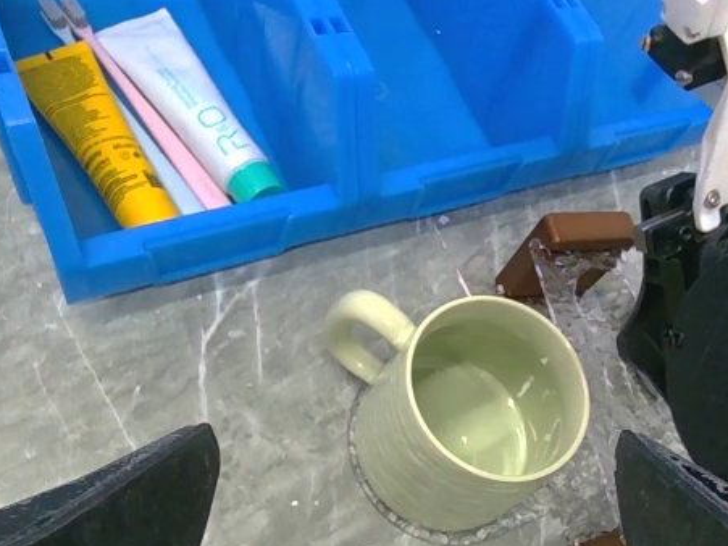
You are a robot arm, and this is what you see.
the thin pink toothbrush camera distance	40.6 cm
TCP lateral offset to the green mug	2.8 cm right
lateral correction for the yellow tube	18.3 cm left
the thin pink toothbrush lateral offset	16.2 cm left
